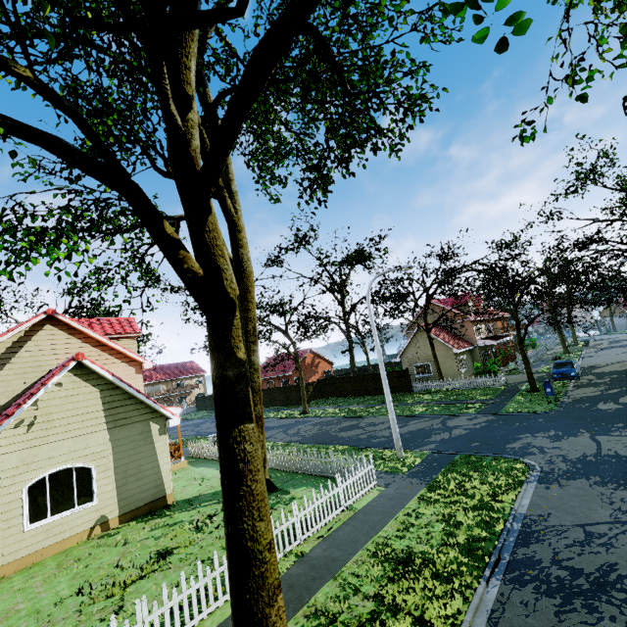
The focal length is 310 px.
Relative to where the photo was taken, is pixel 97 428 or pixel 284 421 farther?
pixel 284 421

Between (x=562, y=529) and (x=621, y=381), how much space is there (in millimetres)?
20079

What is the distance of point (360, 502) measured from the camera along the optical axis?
10.6 m

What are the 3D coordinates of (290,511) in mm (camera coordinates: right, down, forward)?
(-780, 6719, 10617)

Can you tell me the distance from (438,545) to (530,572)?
6.17ft

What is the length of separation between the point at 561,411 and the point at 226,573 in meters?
18.1

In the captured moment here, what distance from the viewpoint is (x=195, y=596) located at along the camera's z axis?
6.55m

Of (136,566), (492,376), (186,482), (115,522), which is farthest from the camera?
(492,376)

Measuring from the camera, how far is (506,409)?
19.1 meters

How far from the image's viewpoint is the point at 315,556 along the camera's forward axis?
26.3 feet

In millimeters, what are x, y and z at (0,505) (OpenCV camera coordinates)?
(-9828, 6014, 9844)

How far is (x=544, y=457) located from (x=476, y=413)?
26.3 ft

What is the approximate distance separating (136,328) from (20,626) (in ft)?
45.5

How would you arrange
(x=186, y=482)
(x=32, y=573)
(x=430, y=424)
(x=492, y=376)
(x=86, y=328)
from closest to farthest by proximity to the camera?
(x=32, y=573), (x=186, y=482), (x=86, y=328), (x=430, y=424), (x=492, y=376)

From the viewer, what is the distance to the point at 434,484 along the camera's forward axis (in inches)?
432

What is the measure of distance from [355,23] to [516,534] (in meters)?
16.0

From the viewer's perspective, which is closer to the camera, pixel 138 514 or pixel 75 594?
pixel 75 594

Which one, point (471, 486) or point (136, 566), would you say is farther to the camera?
point (471, 486)

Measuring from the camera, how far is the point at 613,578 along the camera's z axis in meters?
5.92

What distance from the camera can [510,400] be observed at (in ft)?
70.0

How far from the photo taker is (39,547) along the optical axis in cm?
1023

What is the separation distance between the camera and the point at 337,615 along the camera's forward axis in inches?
240

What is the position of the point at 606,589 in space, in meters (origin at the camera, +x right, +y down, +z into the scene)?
(5.35, 5.03, 5.72)
